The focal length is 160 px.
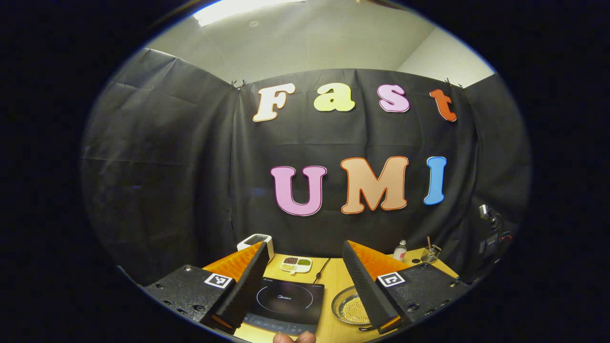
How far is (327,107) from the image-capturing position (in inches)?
29.09

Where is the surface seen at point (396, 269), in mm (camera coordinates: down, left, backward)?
(80, -68, -76)

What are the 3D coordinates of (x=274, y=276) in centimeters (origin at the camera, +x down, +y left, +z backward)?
(53.6, 14.6, -54.5)

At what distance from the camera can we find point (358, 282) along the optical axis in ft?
0.272

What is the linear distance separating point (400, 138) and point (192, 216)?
114.3 centimetres

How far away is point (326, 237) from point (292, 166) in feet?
1.515

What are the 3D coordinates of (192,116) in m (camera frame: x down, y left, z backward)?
(-0.361, 0.623, -0.610)

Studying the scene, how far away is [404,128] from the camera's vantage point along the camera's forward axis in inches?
24.51

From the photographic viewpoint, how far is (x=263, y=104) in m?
0.849

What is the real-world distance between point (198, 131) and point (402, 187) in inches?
43.88

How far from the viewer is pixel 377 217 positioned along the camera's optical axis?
67.1 centimetres

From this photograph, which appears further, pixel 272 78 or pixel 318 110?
pixel 272 78

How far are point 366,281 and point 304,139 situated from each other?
0.745 meters

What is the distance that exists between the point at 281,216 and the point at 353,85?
3.036 feet

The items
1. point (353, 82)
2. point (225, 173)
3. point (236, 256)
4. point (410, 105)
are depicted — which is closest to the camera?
point (236, 256)

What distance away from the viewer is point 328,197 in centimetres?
71.6

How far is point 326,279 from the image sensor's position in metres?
0.521

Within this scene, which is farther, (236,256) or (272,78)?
(272,78)

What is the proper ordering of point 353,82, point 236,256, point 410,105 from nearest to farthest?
point 236,256 < point 410,105 < point 353,82

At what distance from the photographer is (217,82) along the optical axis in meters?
0.737

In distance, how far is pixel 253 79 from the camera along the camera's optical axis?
103.5 cm

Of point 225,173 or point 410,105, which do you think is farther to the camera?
point 225,173

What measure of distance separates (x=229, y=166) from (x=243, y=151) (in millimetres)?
145
